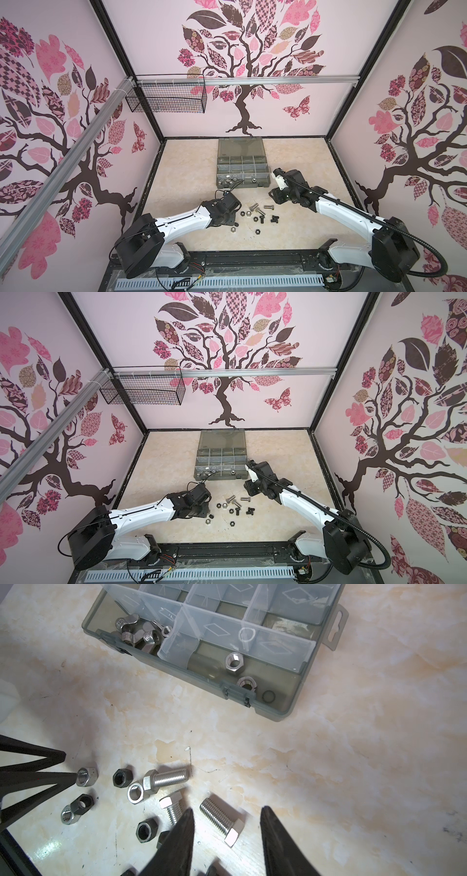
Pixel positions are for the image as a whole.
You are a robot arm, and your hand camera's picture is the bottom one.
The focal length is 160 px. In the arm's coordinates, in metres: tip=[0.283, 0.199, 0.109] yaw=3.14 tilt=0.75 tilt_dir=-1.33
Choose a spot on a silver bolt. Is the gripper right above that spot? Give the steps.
Silver bolt: at (222, 821)
Going straight down, the gripper lands at: (244, 792)
Offset right in the picture ≈ -0.022 m
Offset up in the picture ≈ -0.025 m
Picture right, in the arm's axes = (cos(yaw), sin(yaw)) = (cos(3.14), sin(3.14)) = (-1.000, 0.002)
Picture up, in the arm's axes = (-sin(yaw), cos(yaw)) = (-0.002, -1.000)
Move = offset right * picture right + offset up * picture up = -0.022 * (-1.000, 0.002) + (-0.025) * (-0.002, -1.000) = (0.022, 0.025) m
New position = tip + move = (0.283, 0.199) + (0.022, 0.025) = (0.305, 0.224) m
Distance to move = sqrt(0.022^2 + 0.025^2) = 0.033 m
Lined up (within 0.02 m)? 0.033 >= 0.02, so no
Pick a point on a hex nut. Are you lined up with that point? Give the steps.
Hex nut: at (233, 662)
Going straight down, the gripper lands at: (244, 792)
Offset right in the picture ≈ -0.007 m
Offset up in the picture ≈ 0.152 m
Picture right, in the arm's axes = (cos(yaw), sin(yaw)) = (cos(3.14), sin(3.14)) = (-1.000, 0.002)
Picture up, in the arm's axes = (-sin(yaw), cos(yaw)) = (-0.002, -1.000)
Move = offset right * picture right + offset up * picture up = -0.007 * (-1.000, 0.002) + 0.152 * (-0.002, -1.000) = (0.007, -0.152) m
New position = tip + move = (0.283, 0.199) + (0.007, -0.152) = (0.290, 0.047) m
Distance to move = sqrt(0.007^2 + (-0.152)^2) = 0.152 m
Lined up (within 0.02 m)? 0.152 >= 0.02, so no
